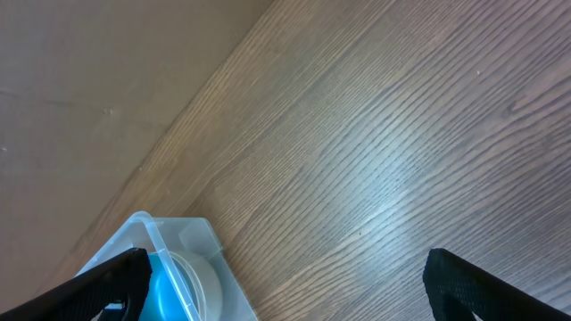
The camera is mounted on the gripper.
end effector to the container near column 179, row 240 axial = 31 cm
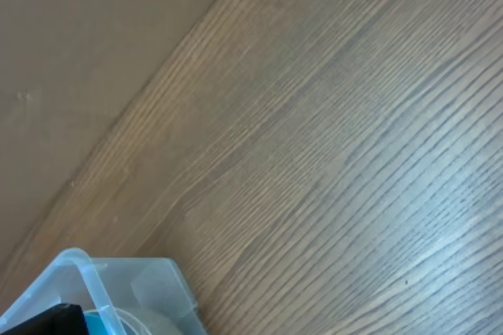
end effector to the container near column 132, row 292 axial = 31 cm
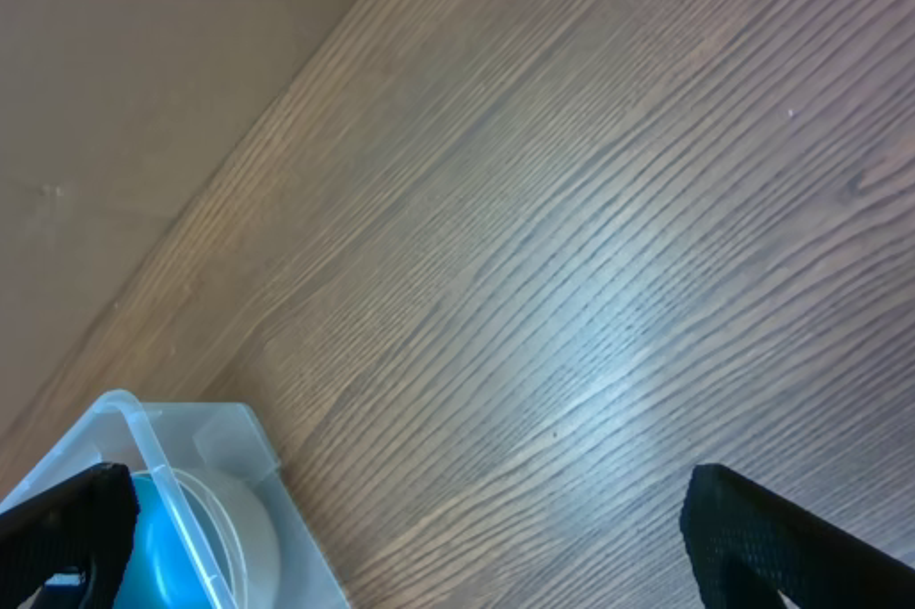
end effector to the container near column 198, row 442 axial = 32 cm
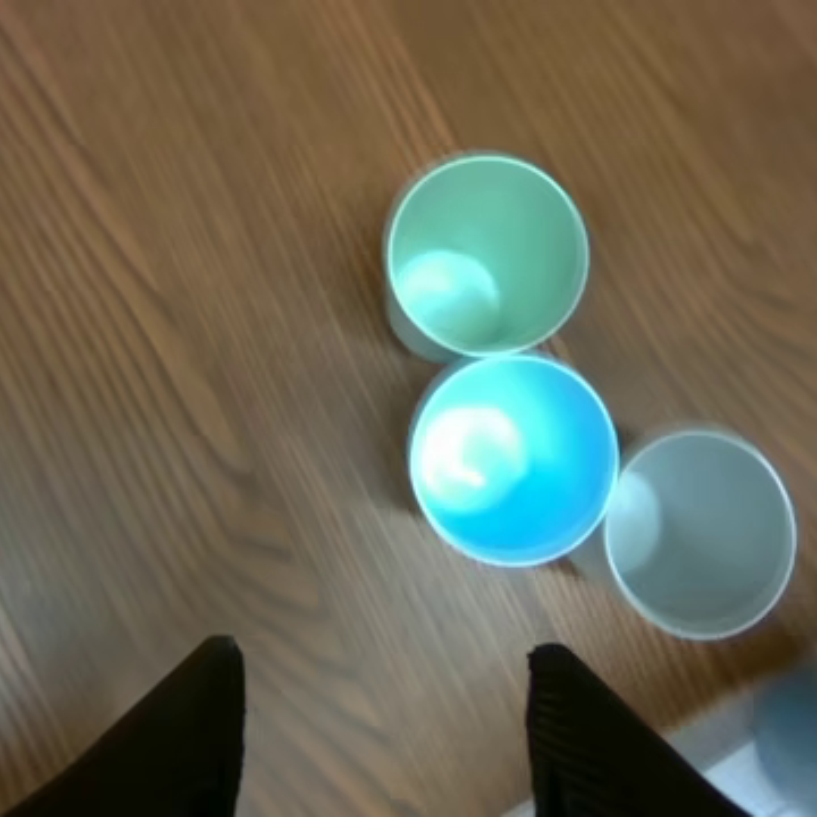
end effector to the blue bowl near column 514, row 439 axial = 23 cm
